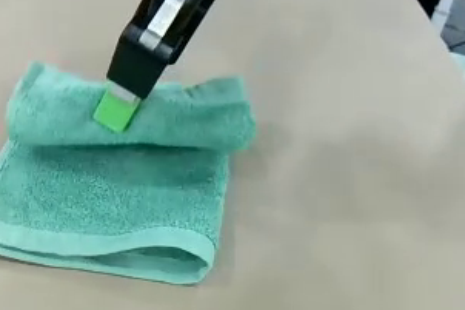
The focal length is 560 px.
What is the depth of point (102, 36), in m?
0.569
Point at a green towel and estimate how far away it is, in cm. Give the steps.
Position in the image: (113, 164)
Opposite edges: (2, 151), (226, 184)
Size in the image = √((226 − 2)² + (184 − 151)²) = 226 px
True size ≈ 17.7 cm
Distance = focal length × true size ÷ size in the image = 560 × 17.7 ÷ 226 = 43.9 cm
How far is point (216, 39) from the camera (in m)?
0.593
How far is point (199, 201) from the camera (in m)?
0.413
